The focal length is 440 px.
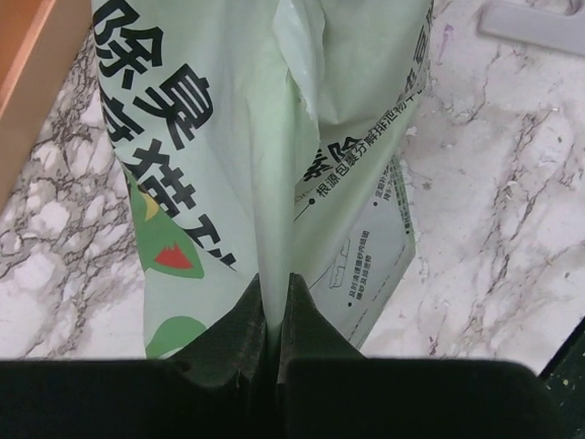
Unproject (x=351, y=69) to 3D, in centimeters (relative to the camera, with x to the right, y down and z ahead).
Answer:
(1.6, -4.0, 11.8)

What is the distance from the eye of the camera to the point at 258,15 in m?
0.109

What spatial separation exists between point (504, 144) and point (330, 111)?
224 mm

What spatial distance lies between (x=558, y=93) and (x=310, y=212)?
9.64 inches

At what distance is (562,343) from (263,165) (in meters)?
0.301

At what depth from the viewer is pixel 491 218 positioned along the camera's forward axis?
0.301m

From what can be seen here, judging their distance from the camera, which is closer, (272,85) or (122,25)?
(272,85)

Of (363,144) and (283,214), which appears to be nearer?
(283,214)

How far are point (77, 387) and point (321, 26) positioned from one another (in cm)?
10.0

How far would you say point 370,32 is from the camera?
0.379 ft

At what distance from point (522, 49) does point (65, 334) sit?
1.258 ft

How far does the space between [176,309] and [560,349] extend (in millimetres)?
282

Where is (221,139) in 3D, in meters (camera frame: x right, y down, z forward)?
(-0.022, -0.025, 0.138)

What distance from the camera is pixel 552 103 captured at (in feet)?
0.952

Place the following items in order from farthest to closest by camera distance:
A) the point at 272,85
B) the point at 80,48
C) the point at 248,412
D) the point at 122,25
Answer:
the point at 80,48, the point at 122,25, the point at 272,85, the point at 248,412

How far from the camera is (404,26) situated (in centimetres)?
11.7

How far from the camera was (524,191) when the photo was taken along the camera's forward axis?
0.297 m

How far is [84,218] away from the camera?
12.65 inches

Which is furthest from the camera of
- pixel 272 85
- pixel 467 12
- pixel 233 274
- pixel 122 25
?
pixel 467 12

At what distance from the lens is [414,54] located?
0.125 meters

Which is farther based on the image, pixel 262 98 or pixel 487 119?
pixel 487 119

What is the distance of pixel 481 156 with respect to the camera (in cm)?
29.7

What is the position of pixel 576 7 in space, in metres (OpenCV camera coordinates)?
(0.186, -0.139, 0.283)
